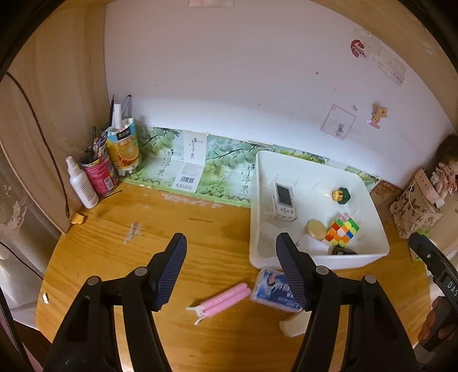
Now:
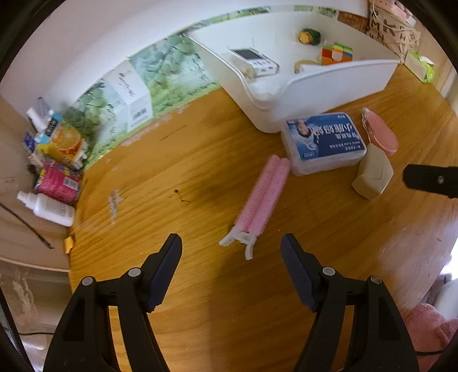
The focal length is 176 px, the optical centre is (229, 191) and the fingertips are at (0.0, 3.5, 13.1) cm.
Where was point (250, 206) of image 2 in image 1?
[213, 301]
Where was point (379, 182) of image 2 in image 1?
[295, 330]
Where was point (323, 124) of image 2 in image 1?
[286, 283]
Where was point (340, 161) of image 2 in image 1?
[279, 307]
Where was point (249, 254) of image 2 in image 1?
[197, 322]
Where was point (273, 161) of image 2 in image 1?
[242, 286]
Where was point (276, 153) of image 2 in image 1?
[248, 282]
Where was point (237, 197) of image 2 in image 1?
[209, 290]
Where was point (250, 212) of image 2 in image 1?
[211, 304]
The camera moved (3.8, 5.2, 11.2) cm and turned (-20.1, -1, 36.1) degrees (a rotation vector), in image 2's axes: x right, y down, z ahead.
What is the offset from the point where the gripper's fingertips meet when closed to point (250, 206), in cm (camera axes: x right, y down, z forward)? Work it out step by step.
Match in image 1: (213, 301)
Lens distortion: too large to triangulate
Depth by eye ≈ 16.1 cm
Right of the camera = (x - centre x) · depth / focal length = (250 - 229) · 16.1 / 176 = 1.9 cm
Down from the camera = (y - centre y) · depth / focal length = (206 - 191) · 16.1 / 176 = 1.4 cm
From the fingertips = (right, down, depth) - fingertips = (1.9, 1.4, 16.1) - (0.0, 3.5, 13.1) = (1.9, -2.1, 3.0) cm
If I closed now, would that point be between the fingertips? no
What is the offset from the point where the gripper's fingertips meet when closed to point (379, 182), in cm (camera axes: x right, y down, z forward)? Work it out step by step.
Match in image 1: (295, 330)
Lens distortion: too large to triangulate
Depth by eye ≈ 13.7 cm
Right of the camera ≈ 16.0 cm
Down from the camera ≈ -1.0 cm
From the fingertips = (right, down, depth) - fingertips = (16.0, -1.0, 13.7) - (0.0, 3.5, 13.1) = (16.0, -4.5, 0.6) cm
If I closed now, would that point be between the fingertips? no
